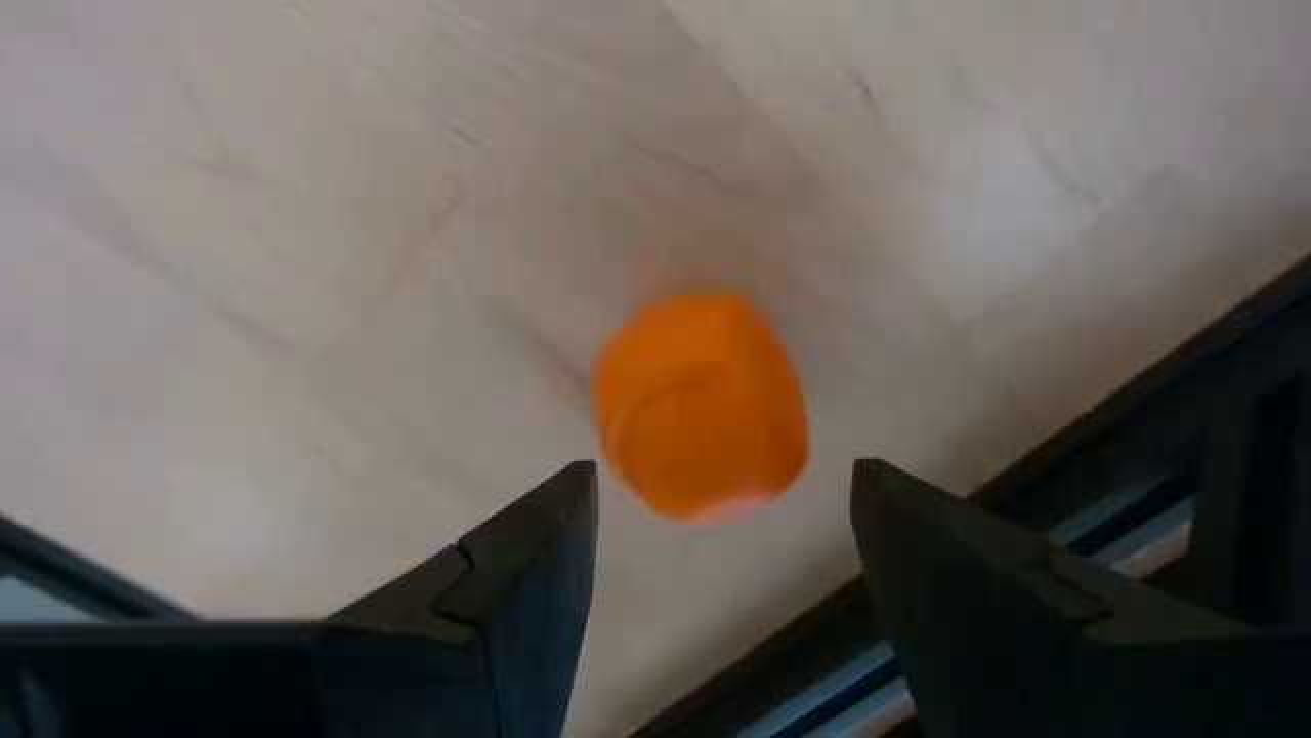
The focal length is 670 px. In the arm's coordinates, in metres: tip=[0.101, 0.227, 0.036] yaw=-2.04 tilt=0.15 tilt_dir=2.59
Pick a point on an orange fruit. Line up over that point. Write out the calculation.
Orange fruit: at (693, 378)
Going straight down, the gripper lands at: (722, 486)
Error right in the image ≈ -0.006 m
Error up in the image ≈ 0.018 m
Image right, in the arm's axes = (cos(yaw), sin(yaw)) = (cos(-2.04), sin(-2.04)) = (-0.452, -0.892)
Image up, in the arm's axes = (-sin(yaw), cos(yaw)) = (0.892, -0.452)
Move = error right * image right + error up * image up = -0.006 * (-0.452, -0.892) + 0.018 * (0.892, -0.452) = (0.019, -0.003) m
New position = tip + move = (0.101, 0.227) + (0.019, -0.003) = (0.120, 0.224) m
Length of the move = sqrt(0.019^2 + (-0.003)^2) = 0.019 m
Lined up already (within 0.02 m)? 0.019 < 0.02, so yes
